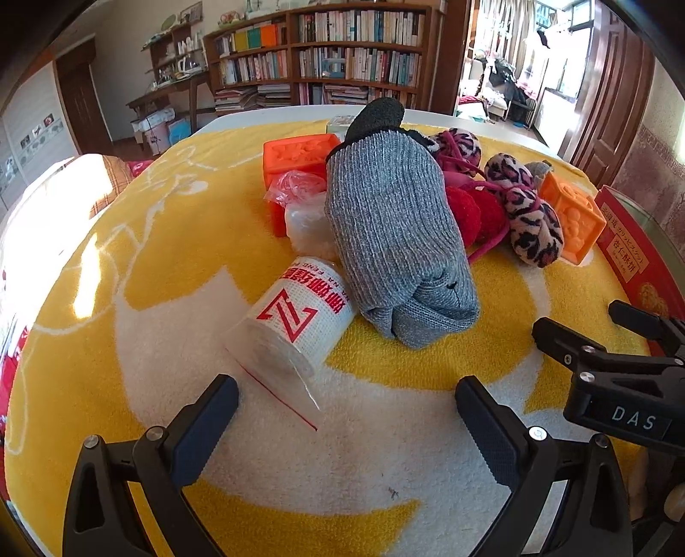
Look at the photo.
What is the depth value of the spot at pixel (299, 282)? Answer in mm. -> 100 millimeters
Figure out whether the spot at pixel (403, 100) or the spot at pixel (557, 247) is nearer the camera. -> The spot at pixel (557, 247)
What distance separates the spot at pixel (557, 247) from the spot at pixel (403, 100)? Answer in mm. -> 1455 millimeters
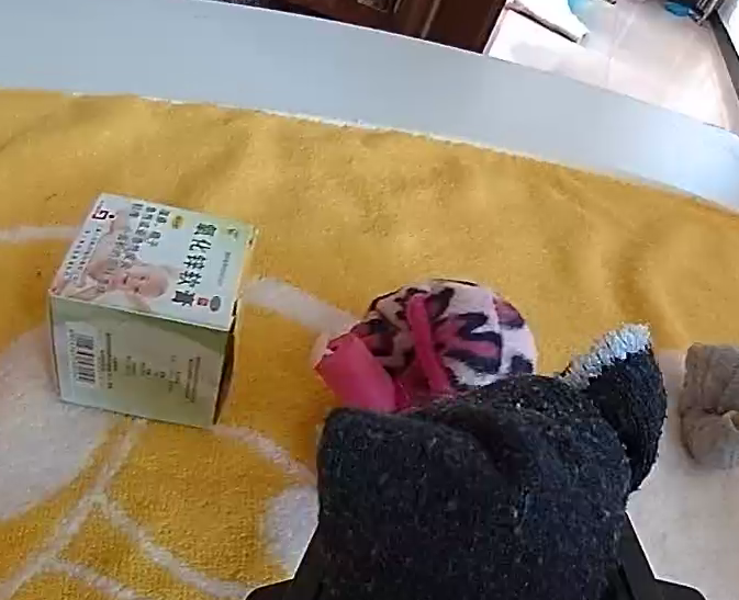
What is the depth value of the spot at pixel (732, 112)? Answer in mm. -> 2899 millimeters
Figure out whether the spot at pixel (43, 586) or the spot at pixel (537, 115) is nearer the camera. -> The spot at pixel (43, 586)
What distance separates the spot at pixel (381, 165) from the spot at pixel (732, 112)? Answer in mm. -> 3241 millimeters
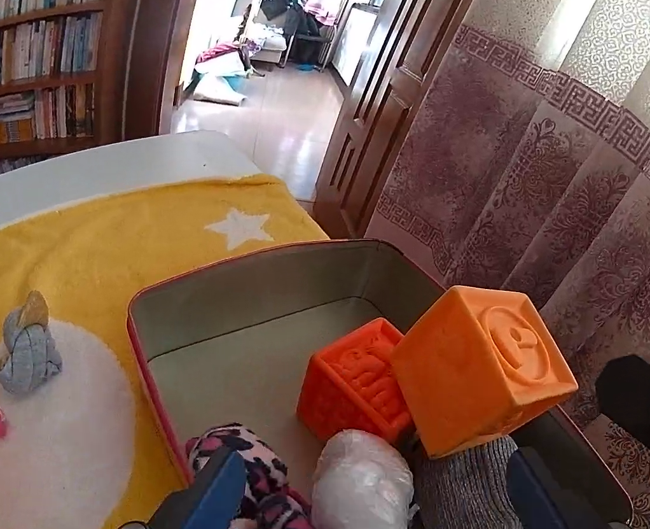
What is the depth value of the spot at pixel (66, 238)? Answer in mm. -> 286 millimeters
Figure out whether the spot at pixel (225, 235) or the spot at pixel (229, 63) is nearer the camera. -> The spot at pixel (225, 235)
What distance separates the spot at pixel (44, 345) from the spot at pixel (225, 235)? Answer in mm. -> 181 millimeters
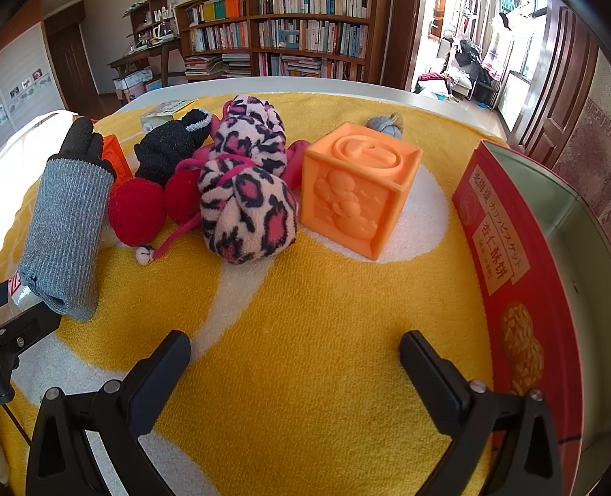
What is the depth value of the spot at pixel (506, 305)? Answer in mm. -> 101 millimeters
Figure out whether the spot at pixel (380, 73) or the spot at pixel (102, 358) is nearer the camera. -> The spot at pixel (102, 358)
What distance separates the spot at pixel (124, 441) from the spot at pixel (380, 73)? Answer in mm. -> 1622 millimeters
